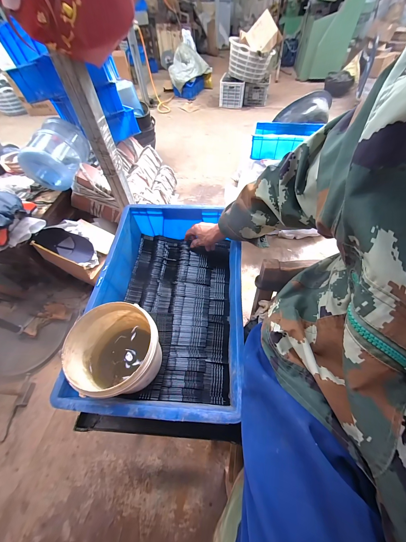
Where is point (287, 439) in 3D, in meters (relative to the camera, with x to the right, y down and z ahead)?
(0.093, 0.185, 0.223)

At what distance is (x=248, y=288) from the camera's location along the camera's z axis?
4.511 ft

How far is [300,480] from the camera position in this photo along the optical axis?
0.653 feet

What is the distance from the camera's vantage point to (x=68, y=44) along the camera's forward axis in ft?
2.120

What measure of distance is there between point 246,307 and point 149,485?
95.4 centimetres

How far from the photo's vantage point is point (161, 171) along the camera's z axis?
183.7 centimetres

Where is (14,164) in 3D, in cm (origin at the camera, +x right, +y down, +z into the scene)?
(-133.2, -75.4, 143.7)

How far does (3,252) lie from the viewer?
3.497 ft

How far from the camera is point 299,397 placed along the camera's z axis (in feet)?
0.830

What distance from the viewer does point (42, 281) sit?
1.505 m

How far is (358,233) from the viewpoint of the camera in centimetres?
14.5

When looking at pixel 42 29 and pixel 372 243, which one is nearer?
pixel 372 243

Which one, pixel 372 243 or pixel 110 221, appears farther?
pixel 110 221

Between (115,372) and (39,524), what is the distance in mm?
889

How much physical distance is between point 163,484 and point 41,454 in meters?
0.567

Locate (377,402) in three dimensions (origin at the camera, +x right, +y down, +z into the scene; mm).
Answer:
(141, 107, 163)

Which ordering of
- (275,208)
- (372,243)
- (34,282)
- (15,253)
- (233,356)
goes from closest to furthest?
(372,243) < (275,208) < (233,356) < (15,253) < (34,282)

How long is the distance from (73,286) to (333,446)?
63.11 inches

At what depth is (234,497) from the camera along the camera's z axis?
0.469m

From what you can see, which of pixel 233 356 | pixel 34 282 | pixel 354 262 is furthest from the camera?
pixel 34 282

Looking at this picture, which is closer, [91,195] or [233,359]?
[233,359]

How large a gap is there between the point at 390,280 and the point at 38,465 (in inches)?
55.74

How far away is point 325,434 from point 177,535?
1063mm
